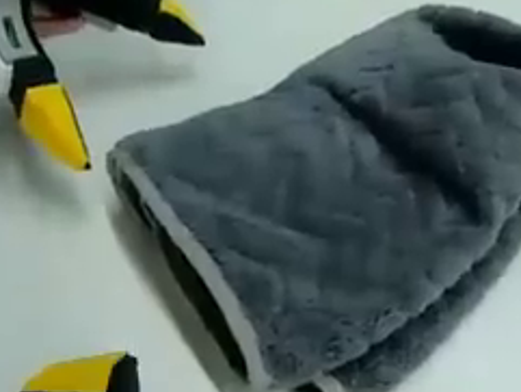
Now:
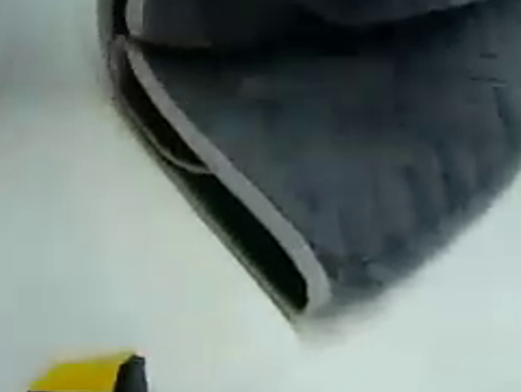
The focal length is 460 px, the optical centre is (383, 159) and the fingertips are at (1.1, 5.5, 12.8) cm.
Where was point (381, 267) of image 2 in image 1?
[389, 361]
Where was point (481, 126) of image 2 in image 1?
[472, 227]
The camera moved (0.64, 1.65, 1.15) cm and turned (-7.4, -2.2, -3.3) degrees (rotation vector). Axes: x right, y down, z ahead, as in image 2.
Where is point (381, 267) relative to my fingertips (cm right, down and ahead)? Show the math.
Match in image 1: (389, 361)
Lens distortion: too large to triangulate
Estimated depth ~ 14.7 cm
Right of the camera = (x - centre x) * depth / focal length = (381 - 383) * 14.7 / 460 = -0.1 cm
Down from the camera = (y - centre y) * depth / focal length = (267 - 159) * 14.7 / 460 = 3.5 cm
Offset = (right, down, depth) - fingertips = (-0.1, 3.5, 14.7) - (1.1, 5.5, 12.8) = (-1.2, -2.0, 1.9) cm
Would closing now pinch that exact spot? no
